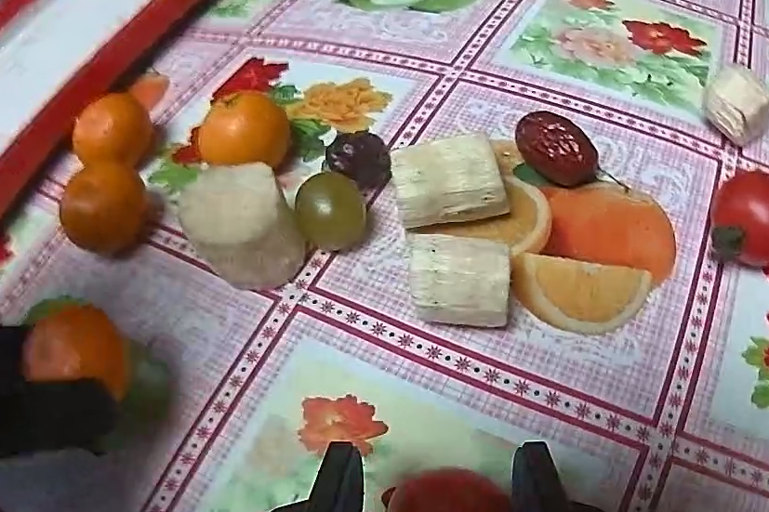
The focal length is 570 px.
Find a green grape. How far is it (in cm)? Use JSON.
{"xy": [329, 204], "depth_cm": 17.7}
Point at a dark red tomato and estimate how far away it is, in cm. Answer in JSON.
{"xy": [758, 213], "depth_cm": 15.6}
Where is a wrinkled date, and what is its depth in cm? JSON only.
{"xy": [551, 142], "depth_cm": 18.6}
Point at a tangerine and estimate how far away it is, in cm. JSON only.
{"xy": [101, 209], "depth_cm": 18.0}
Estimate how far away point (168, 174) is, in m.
0.220
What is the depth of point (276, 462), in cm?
15.4
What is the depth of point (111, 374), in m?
0.135
